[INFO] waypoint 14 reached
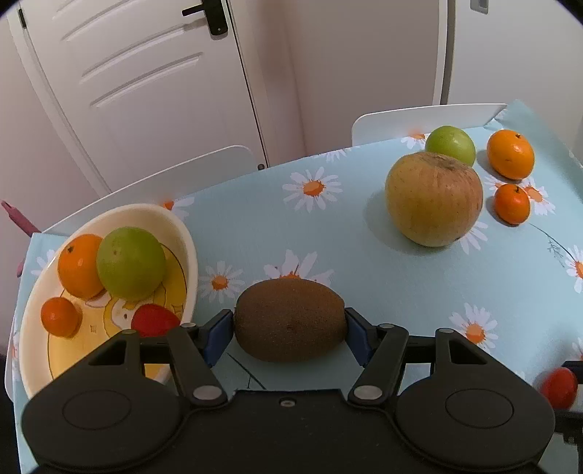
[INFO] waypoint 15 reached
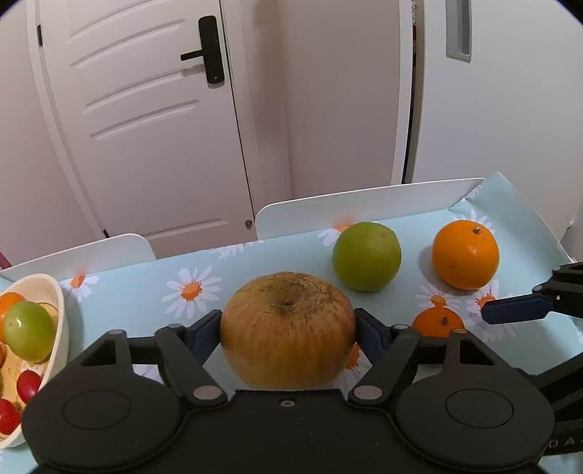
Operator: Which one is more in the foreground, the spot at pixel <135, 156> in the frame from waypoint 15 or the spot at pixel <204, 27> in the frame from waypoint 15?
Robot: The spot at pixel <204, 27> in the frame from waypoint 15.
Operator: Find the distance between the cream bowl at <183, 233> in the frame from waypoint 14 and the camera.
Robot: About 0.180m.
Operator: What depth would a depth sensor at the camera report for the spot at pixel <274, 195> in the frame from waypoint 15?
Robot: About 1.203m.
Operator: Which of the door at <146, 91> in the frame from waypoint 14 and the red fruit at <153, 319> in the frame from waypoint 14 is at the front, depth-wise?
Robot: The red fruit.
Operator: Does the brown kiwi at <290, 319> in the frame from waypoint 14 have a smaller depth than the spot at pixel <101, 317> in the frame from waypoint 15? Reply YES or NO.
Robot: YES.
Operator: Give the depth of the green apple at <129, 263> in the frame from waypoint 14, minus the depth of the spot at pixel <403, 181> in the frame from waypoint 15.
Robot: -0.183m.
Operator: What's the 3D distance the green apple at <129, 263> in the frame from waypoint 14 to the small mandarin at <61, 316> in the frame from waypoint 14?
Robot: About 0.093m.
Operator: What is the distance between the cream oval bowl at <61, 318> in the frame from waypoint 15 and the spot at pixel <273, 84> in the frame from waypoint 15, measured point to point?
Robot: About 0.996m.
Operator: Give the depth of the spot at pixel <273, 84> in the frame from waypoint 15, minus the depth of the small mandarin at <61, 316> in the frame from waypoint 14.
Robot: 0.715m.
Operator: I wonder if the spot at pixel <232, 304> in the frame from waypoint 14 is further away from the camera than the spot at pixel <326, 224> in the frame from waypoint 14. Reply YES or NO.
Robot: NO.
